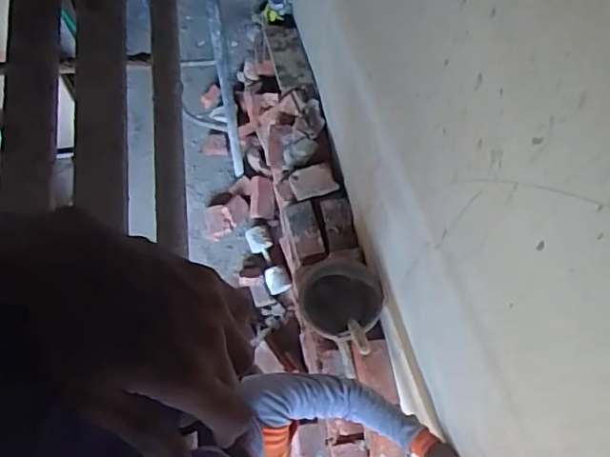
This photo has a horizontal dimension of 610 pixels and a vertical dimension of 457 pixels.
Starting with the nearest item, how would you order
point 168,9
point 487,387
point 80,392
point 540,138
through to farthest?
point 80,392
point 540,138
point 168,9
point 487,387

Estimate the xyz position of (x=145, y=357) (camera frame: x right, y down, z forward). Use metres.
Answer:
(-0.078, 0.063, 0.283)

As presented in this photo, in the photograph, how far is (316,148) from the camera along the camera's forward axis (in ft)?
6.89

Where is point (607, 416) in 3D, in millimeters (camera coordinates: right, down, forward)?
(336, 209, 645)

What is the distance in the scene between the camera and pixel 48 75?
794mm

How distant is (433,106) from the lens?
1.05 meters

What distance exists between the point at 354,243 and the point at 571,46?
4.594 feet

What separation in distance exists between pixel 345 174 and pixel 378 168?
0.64 metres

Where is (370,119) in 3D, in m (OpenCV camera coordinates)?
(0.166, -0.277, 1.477)

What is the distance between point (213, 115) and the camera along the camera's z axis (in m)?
2.51

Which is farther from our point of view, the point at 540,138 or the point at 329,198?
the point at 329,198

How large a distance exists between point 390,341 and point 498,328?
0.71 meters

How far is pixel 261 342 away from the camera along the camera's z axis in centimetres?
237.6

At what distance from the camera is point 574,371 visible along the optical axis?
0.71 m

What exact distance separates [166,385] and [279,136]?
1969mm

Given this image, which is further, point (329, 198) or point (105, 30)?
point (329, 198)

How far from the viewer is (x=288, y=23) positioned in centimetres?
248.9

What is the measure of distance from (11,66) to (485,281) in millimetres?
776

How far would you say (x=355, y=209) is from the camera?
2034mm

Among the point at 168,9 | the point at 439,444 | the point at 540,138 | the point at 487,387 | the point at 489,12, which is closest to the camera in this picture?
the point at 540,138

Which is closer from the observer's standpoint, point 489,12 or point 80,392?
point 80,392

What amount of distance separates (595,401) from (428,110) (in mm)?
591

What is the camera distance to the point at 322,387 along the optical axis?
1.35m
